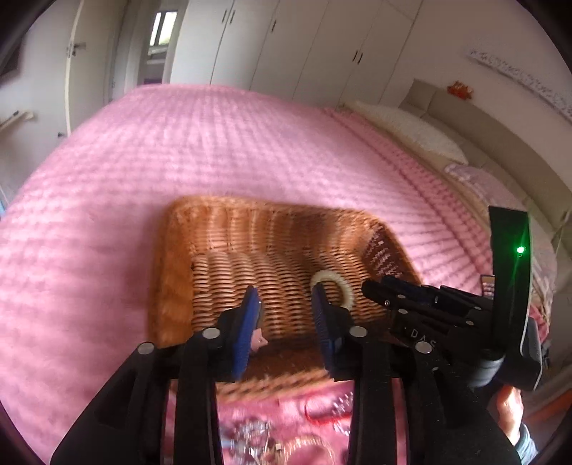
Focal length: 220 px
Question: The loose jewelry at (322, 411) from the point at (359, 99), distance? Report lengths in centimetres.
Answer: 248.1 cm

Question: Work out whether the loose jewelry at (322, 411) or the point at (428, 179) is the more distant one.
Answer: The point at (428, 179)

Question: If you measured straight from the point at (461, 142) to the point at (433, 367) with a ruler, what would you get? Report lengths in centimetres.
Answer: 164.7 cm

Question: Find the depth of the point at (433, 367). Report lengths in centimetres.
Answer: 5.3 cm

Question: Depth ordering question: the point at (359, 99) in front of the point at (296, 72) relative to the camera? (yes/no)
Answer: No

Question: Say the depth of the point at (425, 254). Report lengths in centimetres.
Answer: 40.6 cm

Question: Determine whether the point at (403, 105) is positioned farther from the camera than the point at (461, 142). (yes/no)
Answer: Yes

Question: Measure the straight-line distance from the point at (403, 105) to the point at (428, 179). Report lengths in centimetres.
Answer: 117.6 cm

